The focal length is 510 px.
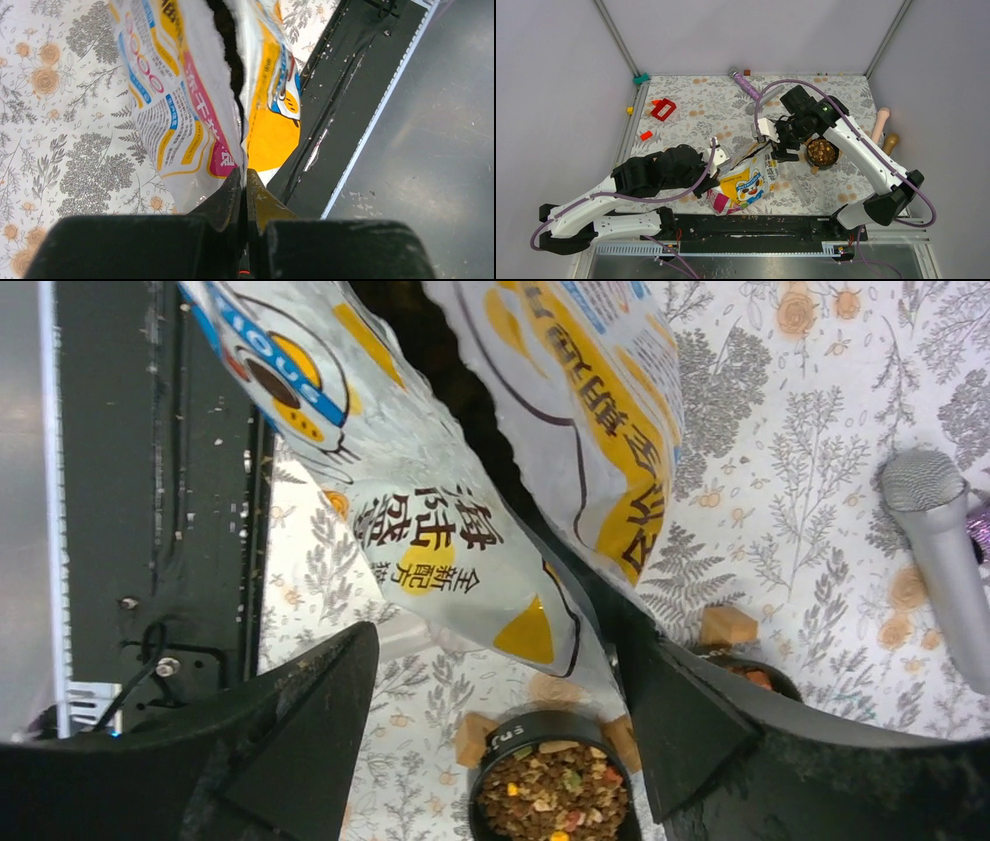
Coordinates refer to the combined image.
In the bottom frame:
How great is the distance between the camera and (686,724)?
9.6 cm

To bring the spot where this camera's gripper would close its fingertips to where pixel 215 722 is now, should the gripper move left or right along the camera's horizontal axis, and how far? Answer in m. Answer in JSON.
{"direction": "left", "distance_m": 0.042}

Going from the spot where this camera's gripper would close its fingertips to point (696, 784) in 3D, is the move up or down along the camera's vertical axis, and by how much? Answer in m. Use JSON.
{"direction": "down", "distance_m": 0.022}

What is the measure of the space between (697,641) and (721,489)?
4.98 inches

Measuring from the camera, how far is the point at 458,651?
40.1cm

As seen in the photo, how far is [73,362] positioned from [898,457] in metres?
0.589

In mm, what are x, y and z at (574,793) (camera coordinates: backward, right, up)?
(-376, 56, -169)

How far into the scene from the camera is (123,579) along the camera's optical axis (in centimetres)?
35.8

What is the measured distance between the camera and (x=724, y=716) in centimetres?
8.0

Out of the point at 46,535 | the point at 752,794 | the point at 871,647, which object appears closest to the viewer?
the point at 752,794

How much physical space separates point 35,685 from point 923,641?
722 millimetres

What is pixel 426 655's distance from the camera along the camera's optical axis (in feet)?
1.307

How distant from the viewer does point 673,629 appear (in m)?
0.414

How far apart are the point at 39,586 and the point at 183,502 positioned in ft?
0.389

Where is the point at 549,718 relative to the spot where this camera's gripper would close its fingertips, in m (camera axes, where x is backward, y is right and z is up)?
(-0.240, 0.039, -0.099)

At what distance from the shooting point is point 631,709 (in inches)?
5.46

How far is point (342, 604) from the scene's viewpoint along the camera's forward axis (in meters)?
0.382

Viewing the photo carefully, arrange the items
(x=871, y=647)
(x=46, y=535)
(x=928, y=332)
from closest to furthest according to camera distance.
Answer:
(x=46, y=535) < (x=928, y=332) < (x=871, y=647)

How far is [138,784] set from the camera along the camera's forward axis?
53 millimetres

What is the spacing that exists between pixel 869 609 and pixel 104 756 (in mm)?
519

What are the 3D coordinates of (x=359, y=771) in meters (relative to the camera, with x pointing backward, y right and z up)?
(-0.419, -0.116, -0.171)

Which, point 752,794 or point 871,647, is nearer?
point 752,794

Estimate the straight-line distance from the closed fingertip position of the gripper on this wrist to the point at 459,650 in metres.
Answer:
0.258

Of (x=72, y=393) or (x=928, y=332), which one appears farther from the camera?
(x=928, y=332)

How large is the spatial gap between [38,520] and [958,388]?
679 millimetres

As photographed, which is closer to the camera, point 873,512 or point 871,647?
point 873,512

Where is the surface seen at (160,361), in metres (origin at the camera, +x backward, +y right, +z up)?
(-0.327, -0.222, 0.135)
